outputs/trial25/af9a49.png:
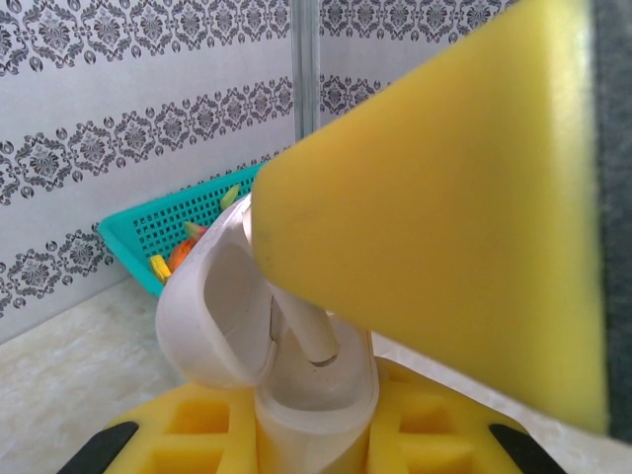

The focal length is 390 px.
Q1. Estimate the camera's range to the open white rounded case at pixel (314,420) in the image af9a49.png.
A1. roughly 0.06m

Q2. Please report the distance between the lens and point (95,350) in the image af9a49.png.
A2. roughly 0.48m

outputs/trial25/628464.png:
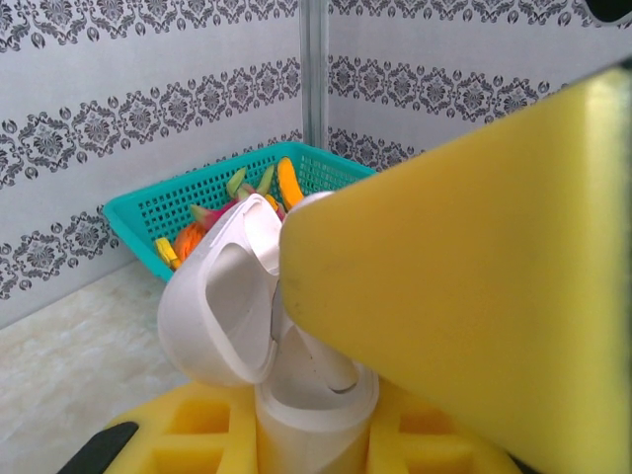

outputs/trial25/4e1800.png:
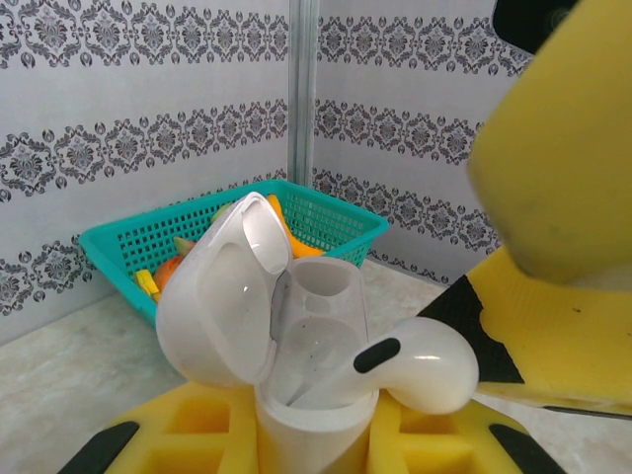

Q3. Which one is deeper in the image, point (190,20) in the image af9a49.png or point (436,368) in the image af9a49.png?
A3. point (190,20) in the image af9a49.png

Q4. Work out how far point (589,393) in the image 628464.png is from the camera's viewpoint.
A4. roughly 0.03m

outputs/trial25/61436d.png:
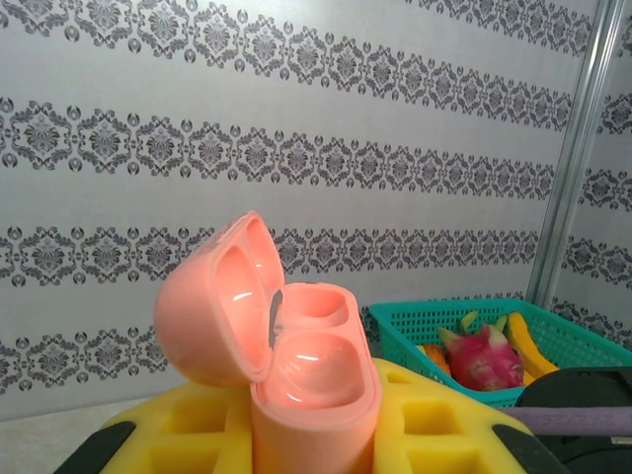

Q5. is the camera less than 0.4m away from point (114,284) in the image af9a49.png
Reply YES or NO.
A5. NO

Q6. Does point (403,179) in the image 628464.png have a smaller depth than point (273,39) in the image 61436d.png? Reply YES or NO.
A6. YES

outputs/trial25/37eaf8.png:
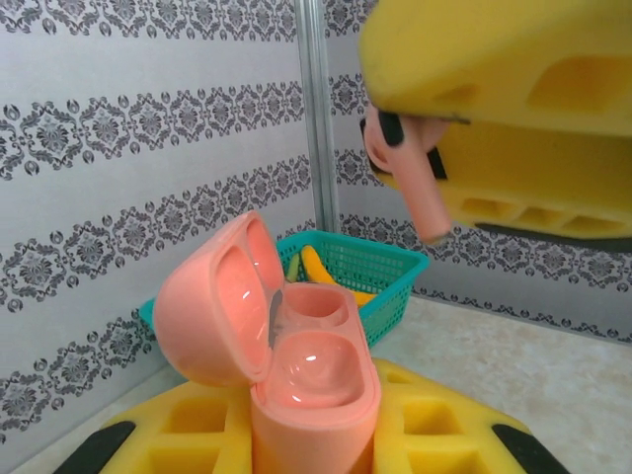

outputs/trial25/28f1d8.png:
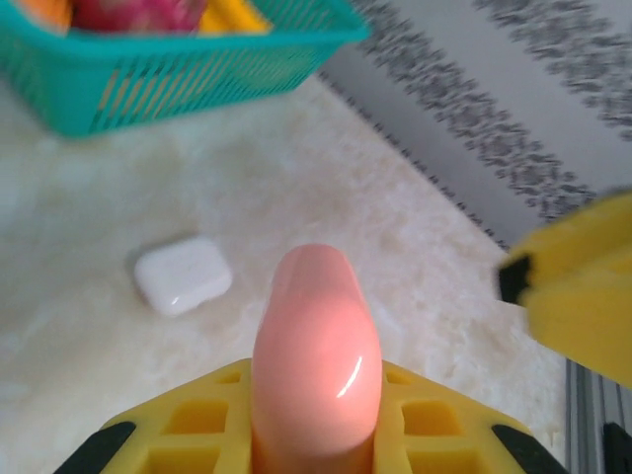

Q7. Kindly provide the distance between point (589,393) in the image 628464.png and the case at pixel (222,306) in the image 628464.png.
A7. roughly 0.05m

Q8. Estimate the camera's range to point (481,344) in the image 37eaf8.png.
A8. roughly 0.54m

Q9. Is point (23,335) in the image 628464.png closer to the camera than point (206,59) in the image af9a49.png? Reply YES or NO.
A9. YES

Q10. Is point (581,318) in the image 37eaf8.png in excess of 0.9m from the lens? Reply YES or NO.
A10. NO

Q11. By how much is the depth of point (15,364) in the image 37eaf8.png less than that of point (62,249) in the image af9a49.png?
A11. 0.10m

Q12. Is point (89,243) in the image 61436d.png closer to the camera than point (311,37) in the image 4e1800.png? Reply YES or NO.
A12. YES

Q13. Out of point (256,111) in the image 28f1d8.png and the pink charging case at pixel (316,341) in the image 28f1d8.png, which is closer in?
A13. the pink charging case at pixel (316,341) in the image 28f1d8.png

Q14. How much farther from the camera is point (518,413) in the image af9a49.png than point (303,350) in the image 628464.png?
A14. 0.32m

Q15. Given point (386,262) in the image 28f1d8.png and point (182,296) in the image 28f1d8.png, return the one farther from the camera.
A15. point (386,262) in the image 28f1d8.png

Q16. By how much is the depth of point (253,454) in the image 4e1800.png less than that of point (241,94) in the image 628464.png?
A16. 0.58m

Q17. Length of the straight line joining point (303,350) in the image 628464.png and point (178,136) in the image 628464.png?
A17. roughly 0.57m

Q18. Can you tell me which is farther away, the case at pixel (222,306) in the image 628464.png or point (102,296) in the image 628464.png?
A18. point (102,296) in the image 628464.png

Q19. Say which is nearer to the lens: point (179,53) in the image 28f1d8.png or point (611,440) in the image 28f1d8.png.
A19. point (179,53) in the image 28f1d8.png

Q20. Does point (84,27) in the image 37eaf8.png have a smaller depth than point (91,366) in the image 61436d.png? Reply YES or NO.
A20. YES

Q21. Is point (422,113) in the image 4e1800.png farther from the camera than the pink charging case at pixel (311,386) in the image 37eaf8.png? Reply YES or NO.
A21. YES

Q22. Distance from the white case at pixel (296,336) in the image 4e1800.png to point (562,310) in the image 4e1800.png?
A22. roughly 0.05m

